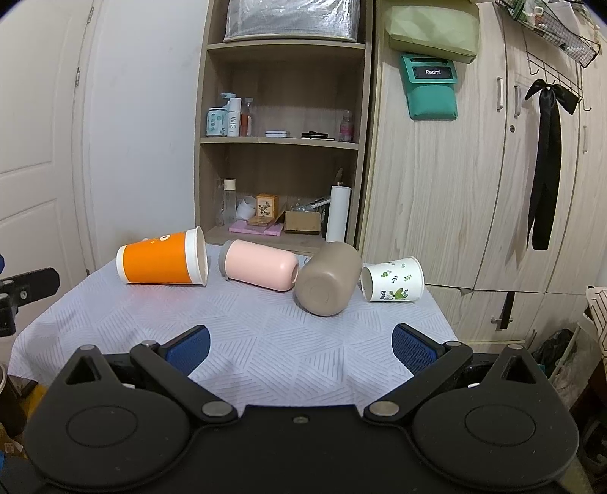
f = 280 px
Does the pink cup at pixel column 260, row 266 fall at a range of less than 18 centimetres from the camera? no
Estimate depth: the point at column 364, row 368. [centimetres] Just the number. 28.6
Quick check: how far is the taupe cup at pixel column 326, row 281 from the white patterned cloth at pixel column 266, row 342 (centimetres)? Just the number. 10.4
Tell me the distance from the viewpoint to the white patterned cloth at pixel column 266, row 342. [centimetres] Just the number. 31.7
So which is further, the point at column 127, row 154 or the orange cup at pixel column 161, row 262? point at column 127, row 154
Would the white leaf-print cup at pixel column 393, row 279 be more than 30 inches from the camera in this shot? no
